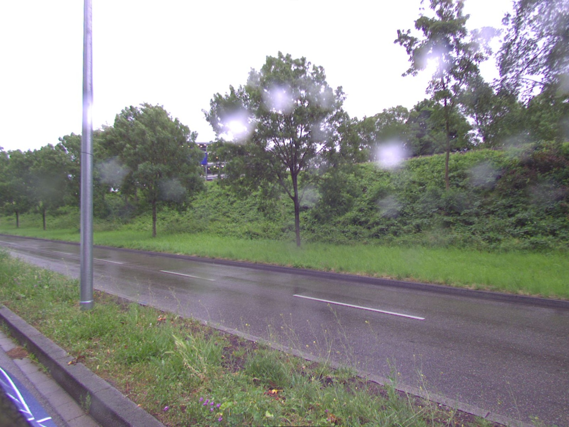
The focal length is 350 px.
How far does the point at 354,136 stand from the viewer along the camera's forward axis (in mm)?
15578

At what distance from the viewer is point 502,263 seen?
10.8 meters

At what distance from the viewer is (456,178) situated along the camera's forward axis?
20633 millimetres

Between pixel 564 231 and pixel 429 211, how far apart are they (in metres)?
6.12

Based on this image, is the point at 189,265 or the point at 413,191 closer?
the point at 189,265

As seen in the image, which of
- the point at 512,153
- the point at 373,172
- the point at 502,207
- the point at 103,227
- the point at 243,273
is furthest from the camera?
the point at 103,227

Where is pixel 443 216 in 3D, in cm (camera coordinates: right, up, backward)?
(809, -16, -1778)

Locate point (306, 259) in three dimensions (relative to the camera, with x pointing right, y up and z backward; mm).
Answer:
(786, -1624, -12883)

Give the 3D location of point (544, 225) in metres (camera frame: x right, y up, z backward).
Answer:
(10.60, -0.49, -14.12)

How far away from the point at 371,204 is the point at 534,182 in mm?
8627

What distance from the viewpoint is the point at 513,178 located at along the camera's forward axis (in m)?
18.0

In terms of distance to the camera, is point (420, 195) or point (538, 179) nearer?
point (538, 179)

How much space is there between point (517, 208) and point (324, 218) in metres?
9.14

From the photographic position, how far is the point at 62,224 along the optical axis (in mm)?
50518

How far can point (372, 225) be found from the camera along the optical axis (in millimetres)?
20126

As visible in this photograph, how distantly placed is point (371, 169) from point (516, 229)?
13.3m

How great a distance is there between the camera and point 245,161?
47.4ft

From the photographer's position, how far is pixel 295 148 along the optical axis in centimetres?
1735

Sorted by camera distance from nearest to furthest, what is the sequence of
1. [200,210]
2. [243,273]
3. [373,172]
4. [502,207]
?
1. [243,273]
2. [502,207]
3. [373,172]
4. [200,210]

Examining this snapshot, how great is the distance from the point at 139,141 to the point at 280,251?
47.5 ft

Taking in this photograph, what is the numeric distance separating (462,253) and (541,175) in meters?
7.66

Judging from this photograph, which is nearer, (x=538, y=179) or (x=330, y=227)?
(x=538, y=179)

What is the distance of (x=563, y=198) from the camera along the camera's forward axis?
15.1 meters
